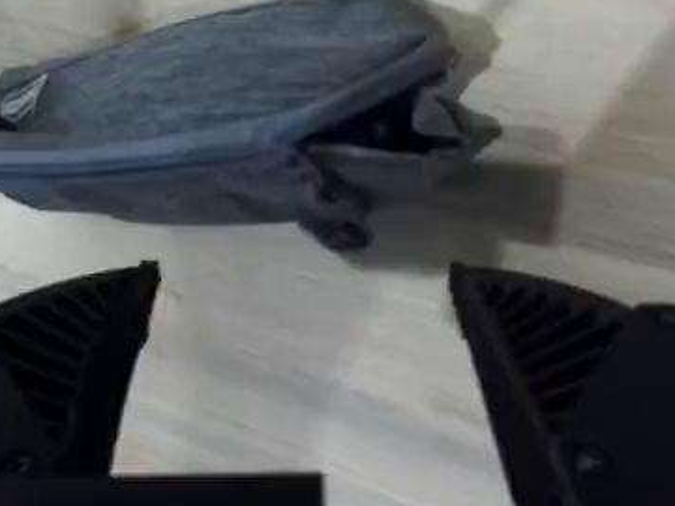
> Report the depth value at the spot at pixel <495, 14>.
0.250 meters
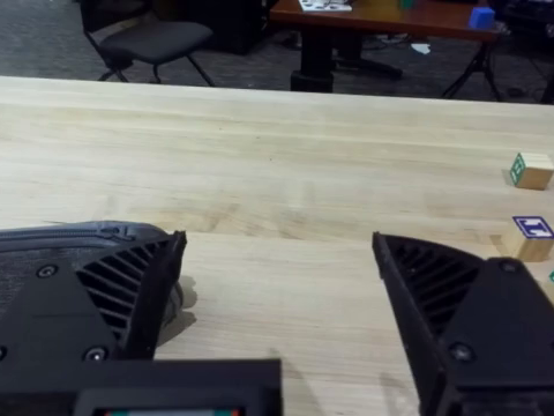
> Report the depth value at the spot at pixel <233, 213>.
0.432 meters
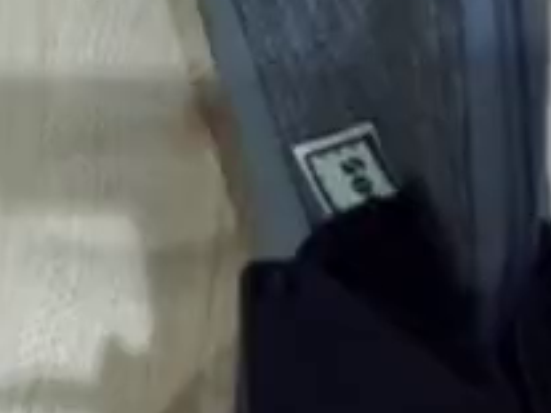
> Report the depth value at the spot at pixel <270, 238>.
0.236 meters
